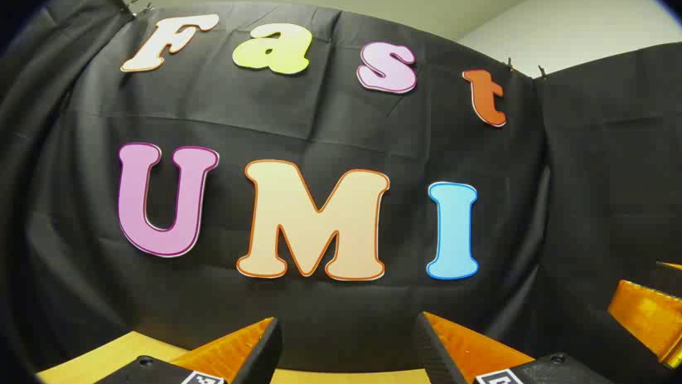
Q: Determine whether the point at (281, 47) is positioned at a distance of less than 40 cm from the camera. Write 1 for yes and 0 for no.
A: 0
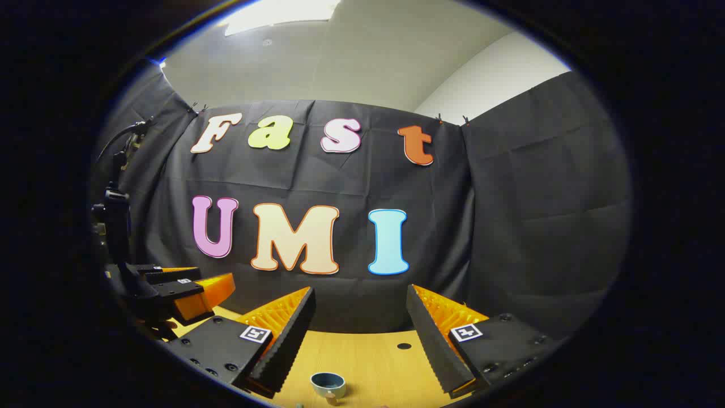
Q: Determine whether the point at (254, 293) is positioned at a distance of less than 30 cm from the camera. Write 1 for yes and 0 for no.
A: 0
